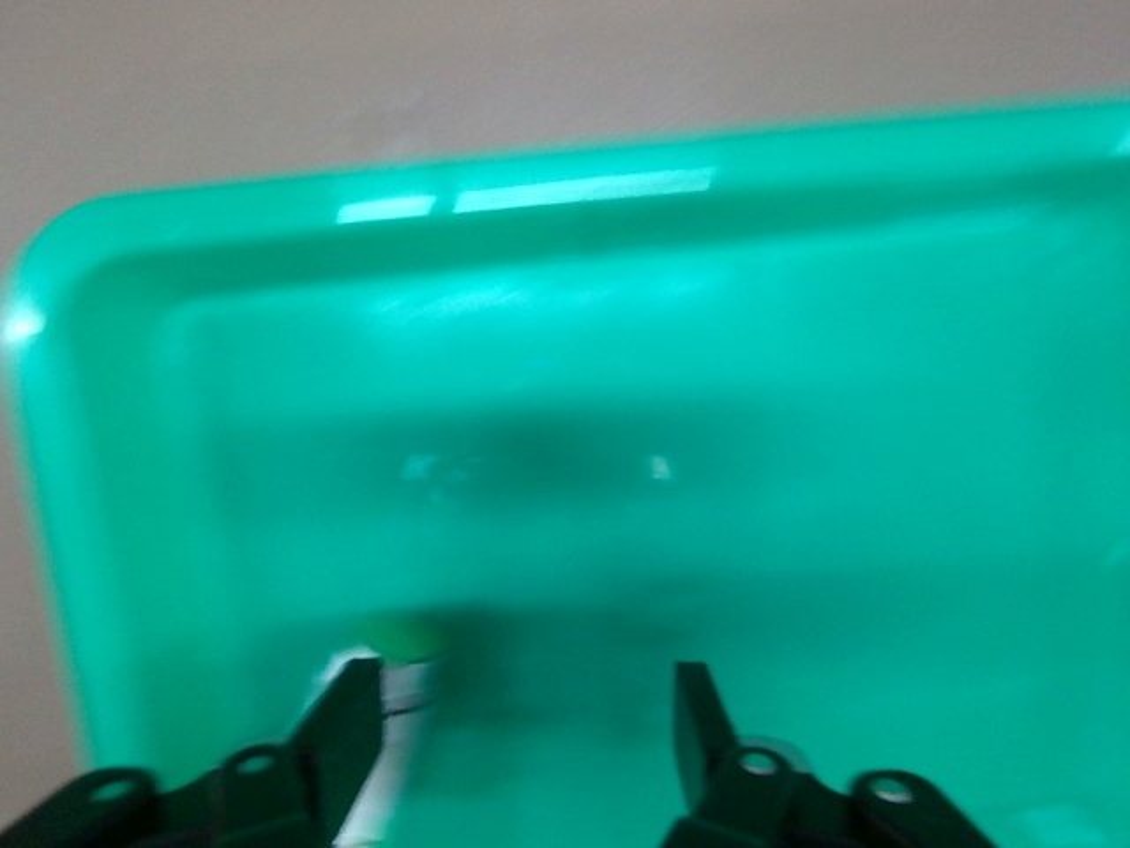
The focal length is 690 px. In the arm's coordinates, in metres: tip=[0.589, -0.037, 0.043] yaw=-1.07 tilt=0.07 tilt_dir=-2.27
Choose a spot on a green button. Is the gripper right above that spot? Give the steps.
Green button: pixel (405, 642)
Where the gripper would land: (533, 607)
Gap right in the picture ≈ -0.038 m
Gap up in the picture ≈ -0.007 m
Picture right, in the arm's axes = (cos(yaw), sin(yaw)) = (cos(-1.07), sin(-1.07)) = (0.480, -0.877)
Picture up, in the arm's axes = (-sin(yaw), cos(yaw)) = (0.877, 0.480)
Move = gap right × picture right + gap up × picture up = -0.038 × (0.480, -0.877) + (-0.007) × (0.877, 0.480) = (-0.024, 0.030) m
Target = tip + move = (0.589, -0.037) + (-0.024, 0.030) = (0.565, -0.007) m
Distance to move = √((-0.024)² + 0.030²) = 0.038 m
Lined up (within 0.02 m)? 0.038 ≥ 0.02, so no
